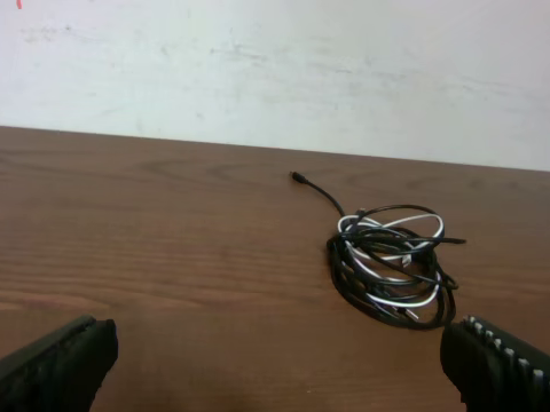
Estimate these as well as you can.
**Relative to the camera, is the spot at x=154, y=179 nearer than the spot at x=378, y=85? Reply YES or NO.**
YES

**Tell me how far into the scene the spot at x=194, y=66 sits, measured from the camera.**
I'd say 0.533 metres.

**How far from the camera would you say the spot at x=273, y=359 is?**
Roughly 0.279 metres from the viewpoint.

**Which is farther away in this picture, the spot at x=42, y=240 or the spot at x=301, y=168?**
I'd go with the spot at x=301, y=168.

